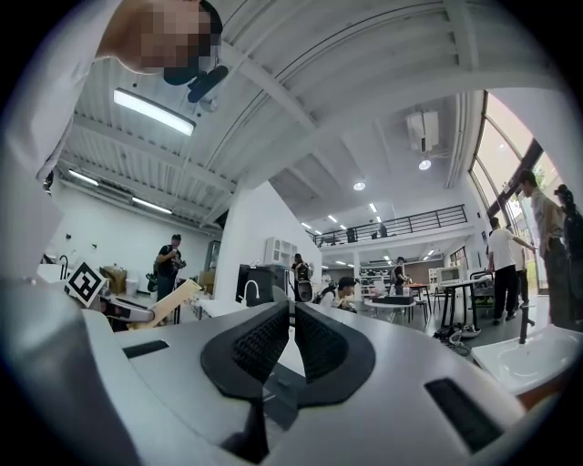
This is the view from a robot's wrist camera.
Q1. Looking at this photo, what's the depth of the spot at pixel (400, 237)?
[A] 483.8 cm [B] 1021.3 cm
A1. [A] 483.8 cm

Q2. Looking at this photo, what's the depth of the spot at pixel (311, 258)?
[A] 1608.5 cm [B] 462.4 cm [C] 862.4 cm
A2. [B] 462.4 cm

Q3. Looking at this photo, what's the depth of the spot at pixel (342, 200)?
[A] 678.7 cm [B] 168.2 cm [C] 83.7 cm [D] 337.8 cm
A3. [A] 678.7 cm

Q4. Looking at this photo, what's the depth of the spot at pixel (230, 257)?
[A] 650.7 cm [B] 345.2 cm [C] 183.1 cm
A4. [C] 183.1 cm

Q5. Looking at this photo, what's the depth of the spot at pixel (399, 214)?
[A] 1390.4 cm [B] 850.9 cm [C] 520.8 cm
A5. [C] 520.8 cm

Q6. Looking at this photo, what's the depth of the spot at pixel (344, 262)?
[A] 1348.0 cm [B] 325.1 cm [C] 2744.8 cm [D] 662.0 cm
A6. [D] 662.0 cm

